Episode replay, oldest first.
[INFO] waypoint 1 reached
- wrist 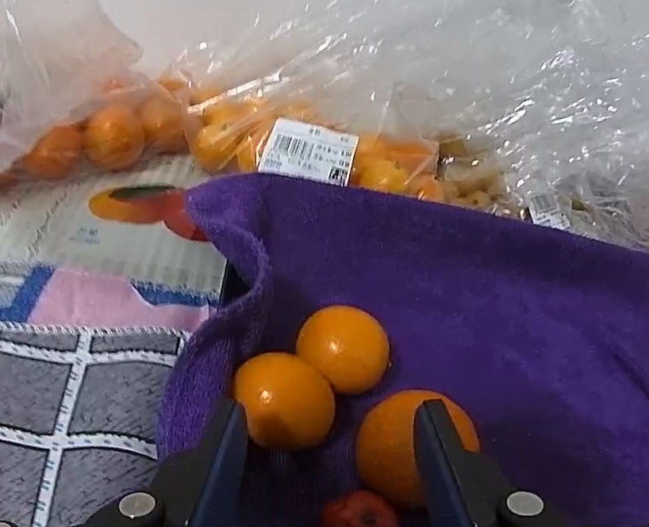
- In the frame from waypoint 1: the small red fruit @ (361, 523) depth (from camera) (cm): 12.6
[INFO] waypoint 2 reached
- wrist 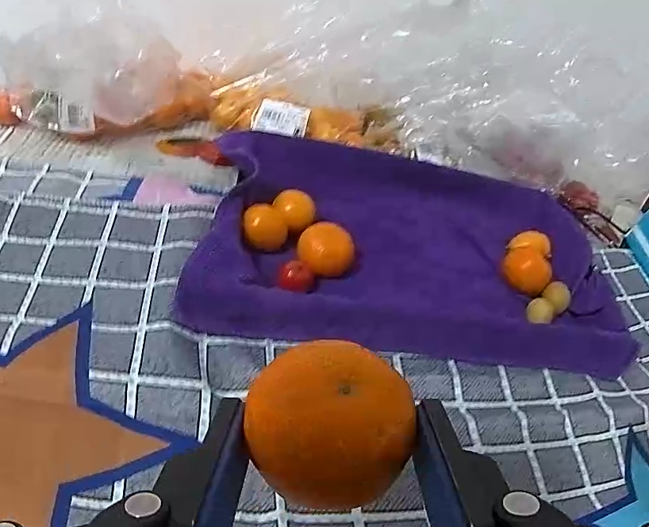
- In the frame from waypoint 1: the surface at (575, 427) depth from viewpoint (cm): 19.3
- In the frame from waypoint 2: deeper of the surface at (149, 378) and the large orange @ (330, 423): surface at (149, 378)
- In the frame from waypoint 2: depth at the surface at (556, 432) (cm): 30.5
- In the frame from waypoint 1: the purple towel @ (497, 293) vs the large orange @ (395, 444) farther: purple towel
